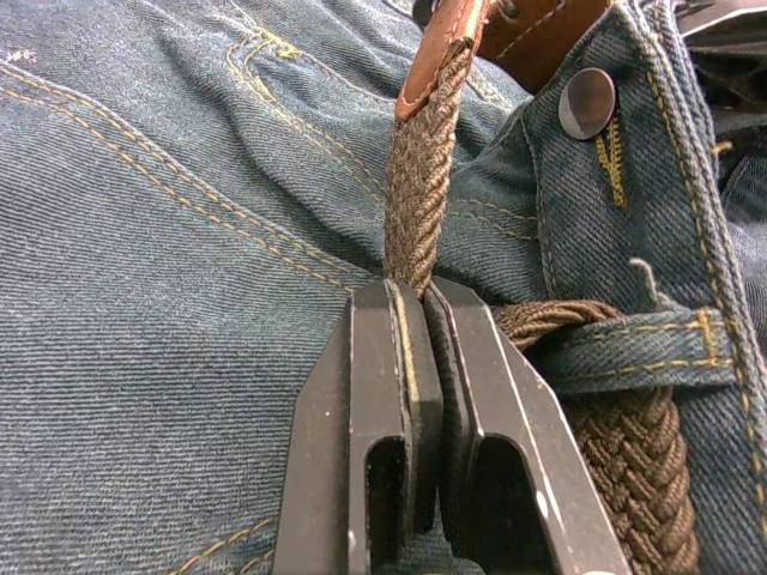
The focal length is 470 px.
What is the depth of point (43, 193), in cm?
11.8
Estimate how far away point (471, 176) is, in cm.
14.8
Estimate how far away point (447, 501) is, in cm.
6.4
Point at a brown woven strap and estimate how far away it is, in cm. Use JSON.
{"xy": [627, 431], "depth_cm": 7.8}
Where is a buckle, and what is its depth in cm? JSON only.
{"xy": [420, 404], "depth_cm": 6.2}
